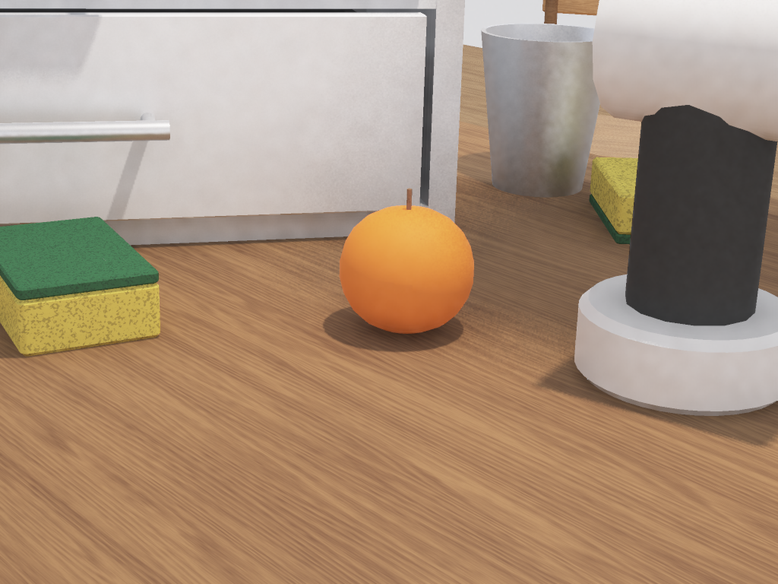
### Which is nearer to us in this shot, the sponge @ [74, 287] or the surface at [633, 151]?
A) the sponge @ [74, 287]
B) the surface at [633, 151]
A

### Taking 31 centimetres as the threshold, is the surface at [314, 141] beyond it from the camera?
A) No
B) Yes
B

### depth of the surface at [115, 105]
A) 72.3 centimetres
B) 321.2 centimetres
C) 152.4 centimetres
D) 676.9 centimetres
A

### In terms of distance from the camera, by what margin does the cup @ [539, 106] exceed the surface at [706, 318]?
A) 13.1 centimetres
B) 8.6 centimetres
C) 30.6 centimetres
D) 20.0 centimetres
C

